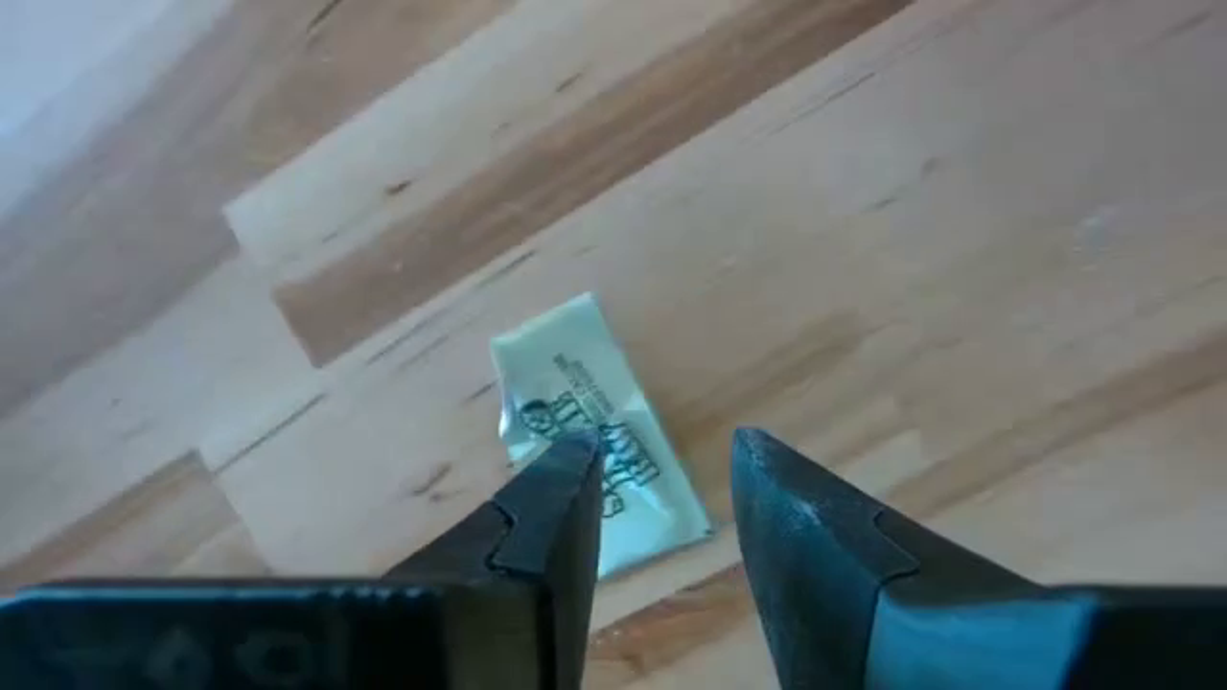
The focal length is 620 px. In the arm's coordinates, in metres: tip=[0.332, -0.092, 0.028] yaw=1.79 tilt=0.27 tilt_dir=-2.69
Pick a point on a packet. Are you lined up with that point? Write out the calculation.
Packet: at (583, 414)
Where the gripper would land: (672, 422)
Error right in the image ≈ -0.020 m
Error up in the image ≈ 0.001 m
Image right, in the arm's axes = (cos(yaw), sin(yaw)) = (cos(1.79), sin(1.79)) = (-0.217, 0.976)
Image up, in the arm's axes = (-sin(yaw), cos(yaw)) = (-0.976, -0.217)
Move = error right · image right + error up · image up = -0.020 · (-0.217, 0.976) + 0.001 · (-0.976, -0.217) = (0.003, -0.020) m
Goal = tip + move = (0.332, -0.092) + (0.003, -0.020) = (0.335, -0.112) m
Distance to move = √(0.003² + (-0.020)²) = 0.02022 m
Lined up (within 0.02 m)? 0.02022 ≥ 0.02, so no
